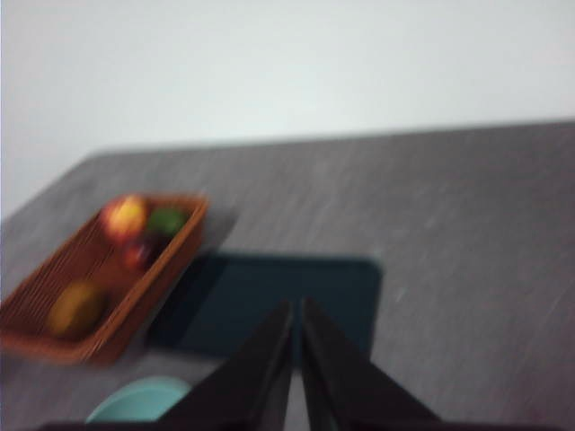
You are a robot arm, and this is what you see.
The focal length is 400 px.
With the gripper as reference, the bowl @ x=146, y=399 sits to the left.
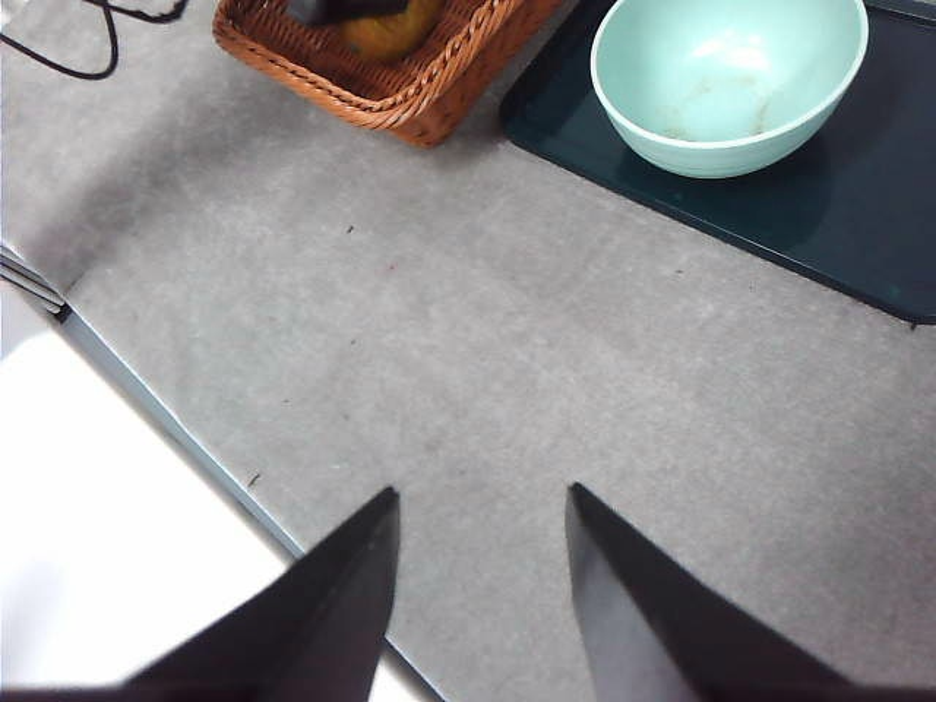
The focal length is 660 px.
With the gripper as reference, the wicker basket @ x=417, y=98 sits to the left.
